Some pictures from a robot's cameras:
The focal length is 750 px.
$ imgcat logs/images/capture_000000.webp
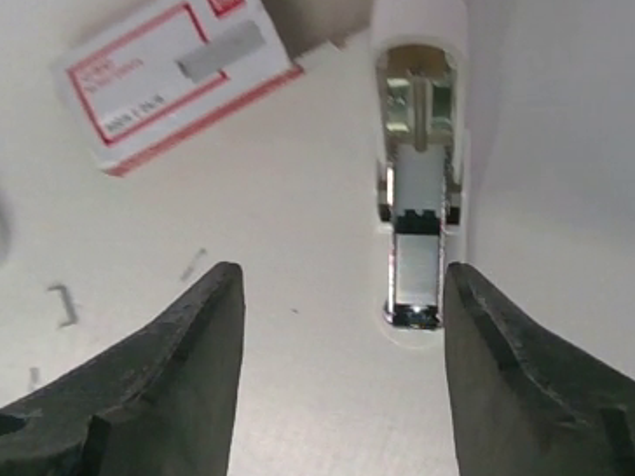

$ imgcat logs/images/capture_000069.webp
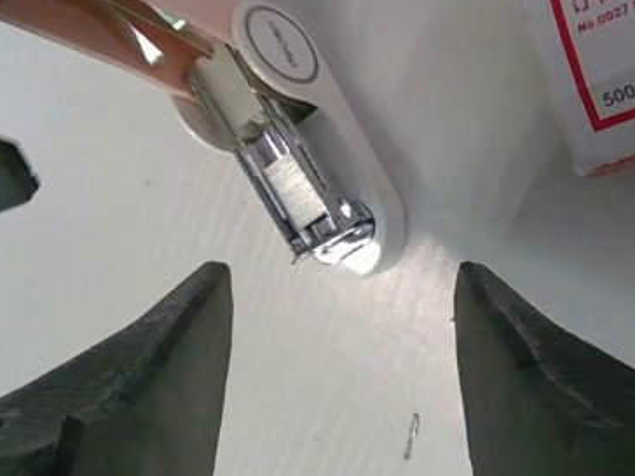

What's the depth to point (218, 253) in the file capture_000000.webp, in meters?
0.240
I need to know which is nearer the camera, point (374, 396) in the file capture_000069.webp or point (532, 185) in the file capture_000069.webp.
point (532, 185) in the file capture_000069.webp
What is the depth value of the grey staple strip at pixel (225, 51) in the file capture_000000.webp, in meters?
0.216
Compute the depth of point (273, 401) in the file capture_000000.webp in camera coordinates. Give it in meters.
0.243
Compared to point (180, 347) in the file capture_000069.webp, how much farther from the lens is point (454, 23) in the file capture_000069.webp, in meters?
0.051
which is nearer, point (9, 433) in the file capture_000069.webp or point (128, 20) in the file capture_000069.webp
point (9, 433) in the file capture_000069.webp
